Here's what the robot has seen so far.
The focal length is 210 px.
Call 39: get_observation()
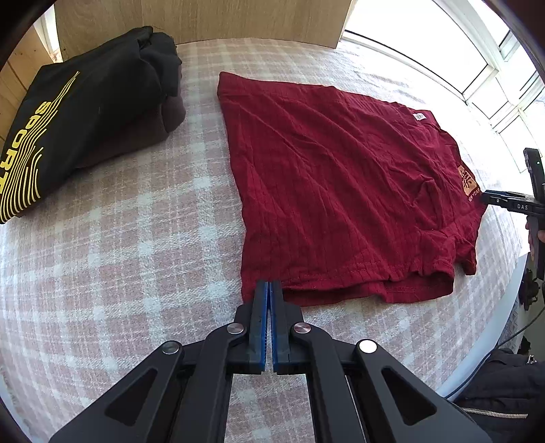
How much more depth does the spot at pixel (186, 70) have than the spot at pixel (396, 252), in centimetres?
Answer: I'd say 4.1 centimetres.
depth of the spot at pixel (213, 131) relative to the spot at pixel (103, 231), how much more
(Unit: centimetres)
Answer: Close to 4.4 centimetres.
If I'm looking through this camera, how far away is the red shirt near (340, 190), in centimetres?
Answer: The red shirt near (340, 190) sits about 16.3 centimetres away.
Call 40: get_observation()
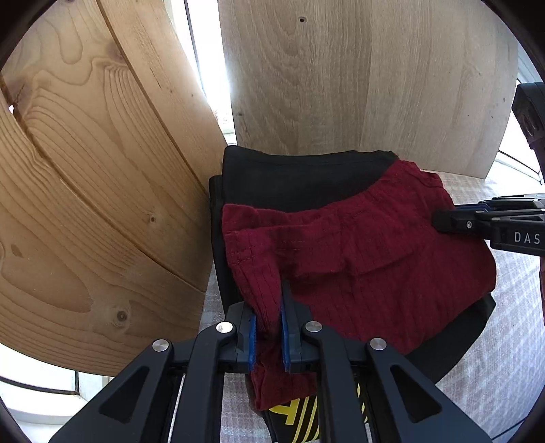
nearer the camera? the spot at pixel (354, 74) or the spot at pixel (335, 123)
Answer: The spot at pixel (354, 74) is closer.
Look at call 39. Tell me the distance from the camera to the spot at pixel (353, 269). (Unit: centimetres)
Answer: Approximately 14.0 centimetres.
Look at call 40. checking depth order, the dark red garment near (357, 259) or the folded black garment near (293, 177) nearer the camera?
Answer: The dark red garment sits closer.
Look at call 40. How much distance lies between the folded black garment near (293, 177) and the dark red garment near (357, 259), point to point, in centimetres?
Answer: I get 8.6 centimetres.
